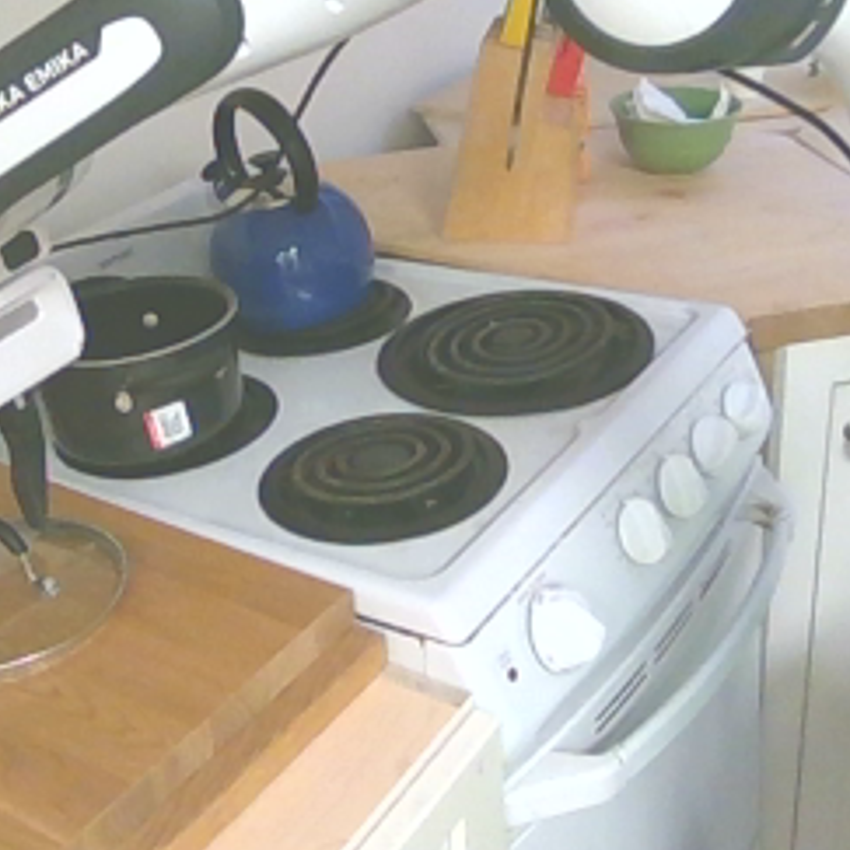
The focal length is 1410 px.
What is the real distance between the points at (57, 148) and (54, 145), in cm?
0.2
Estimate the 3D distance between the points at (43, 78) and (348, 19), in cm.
14.1
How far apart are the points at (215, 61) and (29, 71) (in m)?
0.084
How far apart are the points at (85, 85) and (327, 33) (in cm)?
11.3
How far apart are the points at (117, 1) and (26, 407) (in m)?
0.367
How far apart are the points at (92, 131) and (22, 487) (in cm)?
36.1
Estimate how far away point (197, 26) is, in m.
0.614
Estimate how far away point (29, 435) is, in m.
0.907
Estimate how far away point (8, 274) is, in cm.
85.3
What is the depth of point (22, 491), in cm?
92.3
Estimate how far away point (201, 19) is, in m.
0.613
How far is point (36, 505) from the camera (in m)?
0.920
